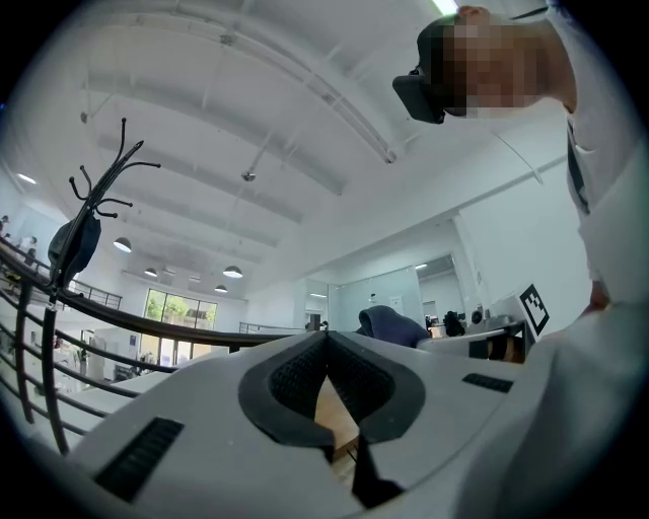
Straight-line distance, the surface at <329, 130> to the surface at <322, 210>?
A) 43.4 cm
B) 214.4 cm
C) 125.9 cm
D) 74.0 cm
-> B
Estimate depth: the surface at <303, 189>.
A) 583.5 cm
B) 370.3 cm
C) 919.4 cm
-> B
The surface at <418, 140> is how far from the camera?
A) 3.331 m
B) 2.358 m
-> B
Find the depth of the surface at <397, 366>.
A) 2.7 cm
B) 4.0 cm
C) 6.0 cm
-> C
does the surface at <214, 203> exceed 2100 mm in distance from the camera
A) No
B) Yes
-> B
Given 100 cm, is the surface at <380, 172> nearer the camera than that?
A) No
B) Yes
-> A
